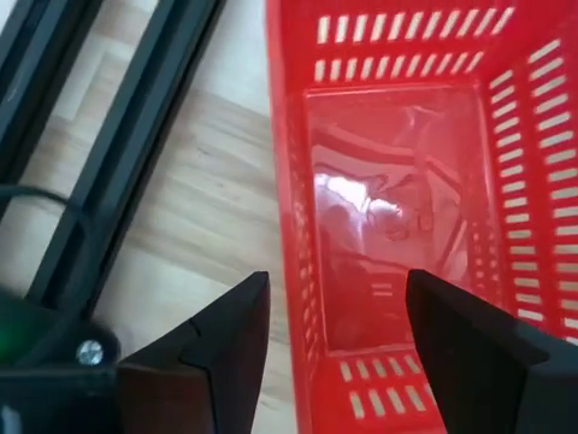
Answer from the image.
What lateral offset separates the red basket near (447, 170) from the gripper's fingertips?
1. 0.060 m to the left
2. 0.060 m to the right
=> 2.
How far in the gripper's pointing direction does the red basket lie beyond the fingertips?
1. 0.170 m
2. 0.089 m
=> 2.
